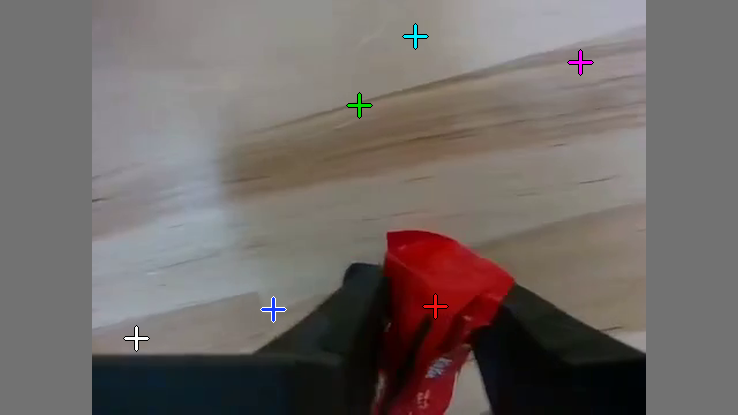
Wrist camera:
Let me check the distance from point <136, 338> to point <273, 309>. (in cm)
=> 4.8 cm
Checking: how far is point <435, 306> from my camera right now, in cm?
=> 7.6 cm
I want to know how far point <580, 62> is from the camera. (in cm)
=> 8.6 cm
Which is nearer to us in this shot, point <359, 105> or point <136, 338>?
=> point <359, 105>
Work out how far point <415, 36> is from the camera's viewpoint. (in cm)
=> 8.7 cm
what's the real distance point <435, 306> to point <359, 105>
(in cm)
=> 5.1 cm
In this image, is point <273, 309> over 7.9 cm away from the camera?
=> yes
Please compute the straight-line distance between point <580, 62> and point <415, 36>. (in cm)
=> 4.0 cm
